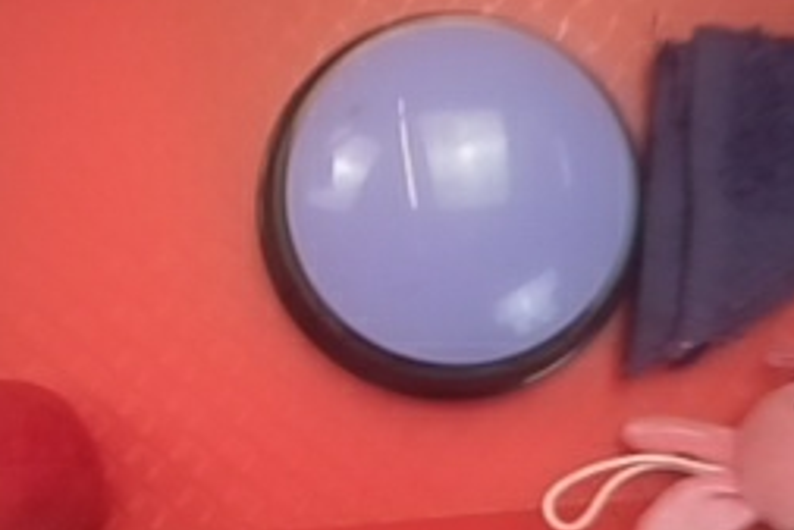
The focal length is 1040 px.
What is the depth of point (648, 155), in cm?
22.9
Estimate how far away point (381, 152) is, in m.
0.208
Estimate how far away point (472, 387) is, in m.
0.226
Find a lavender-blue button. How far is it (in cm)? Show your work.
Location: (450, 164)
Endpoints: (448, 17), (448, 393)
Span in the image = 393 - 17 = 376 px
Real span ≈ 7.7 cm
Depth = focal length × real span / span in the image = 1040 × 7.7 / 376 = 21.3 cm
